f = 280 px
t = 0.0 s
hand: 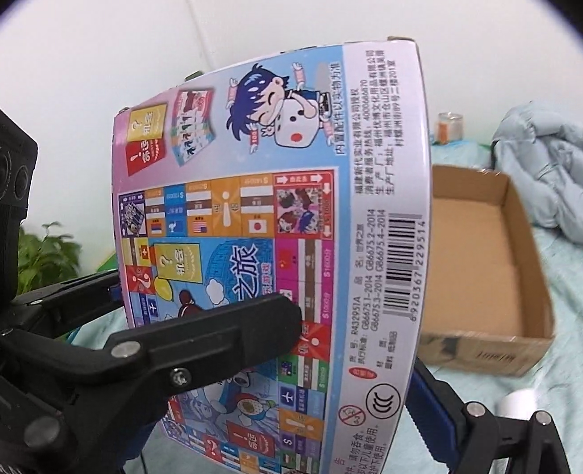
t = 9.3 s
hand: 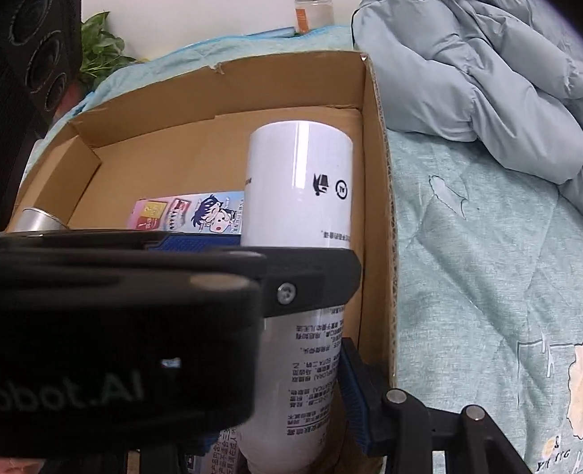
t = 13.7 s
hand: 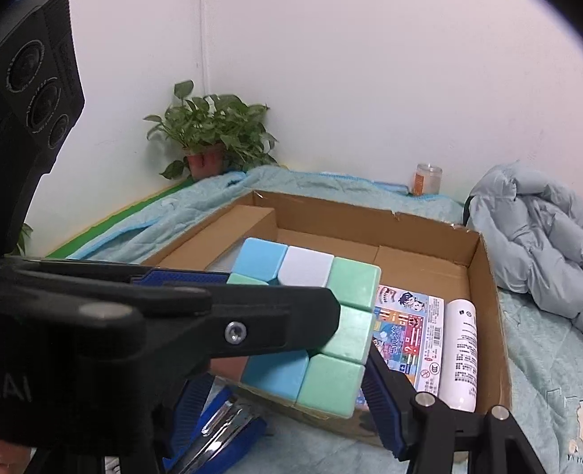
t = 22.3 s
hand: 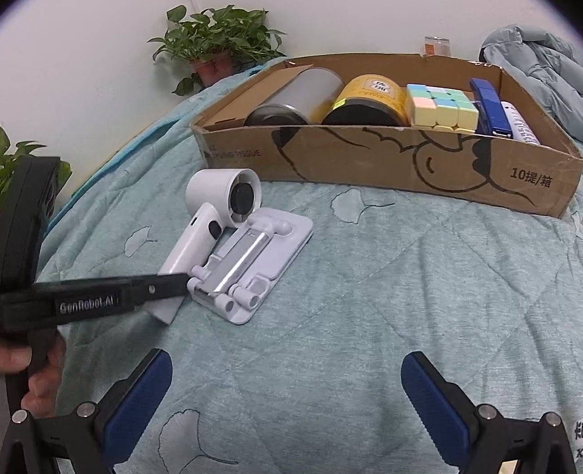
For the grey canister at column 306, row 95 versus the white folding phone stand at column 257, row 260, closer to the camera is the white folding phone stand.
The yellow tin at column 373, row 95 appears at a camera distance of 0.216 m.
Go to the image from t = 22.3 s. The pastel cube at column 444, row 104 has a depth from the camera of 0.173 m.
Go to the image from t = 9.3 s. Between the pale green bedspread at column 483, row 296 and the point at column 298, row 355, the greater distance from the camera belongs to the pale green bedspread at column 483, row 296.
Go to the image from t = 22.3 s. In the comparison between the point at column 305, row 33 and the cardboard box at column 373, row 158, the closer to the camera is the cardboard box at column 373, row 158.
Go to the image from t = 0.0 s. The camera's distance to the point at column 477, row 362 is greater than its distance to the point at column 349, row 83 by 0.127 m.
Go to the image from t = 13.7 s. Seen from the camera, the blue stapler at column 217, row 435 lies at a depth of 0.177 m.
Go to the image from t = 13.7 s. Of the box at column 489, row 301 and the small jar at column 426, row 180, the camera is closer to the box.
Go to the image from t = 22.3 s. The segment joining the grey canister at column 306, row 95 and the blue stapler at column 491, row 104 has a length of 0.191 m.
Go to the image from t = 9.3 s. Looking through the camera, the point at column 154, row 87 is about 0.269 m away.
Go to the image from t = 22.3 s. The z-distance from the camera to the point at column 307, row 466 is 0.107 m.
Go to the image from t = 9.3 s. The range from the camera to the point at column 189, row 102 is 0.294 m.
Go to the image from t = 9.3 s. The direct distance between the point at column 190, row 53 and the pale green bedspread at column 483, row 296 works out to 0.749 m.
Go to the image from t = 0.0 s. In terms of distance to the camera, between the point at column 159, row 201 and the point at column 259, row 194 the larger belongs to the point at column 159, row 201.
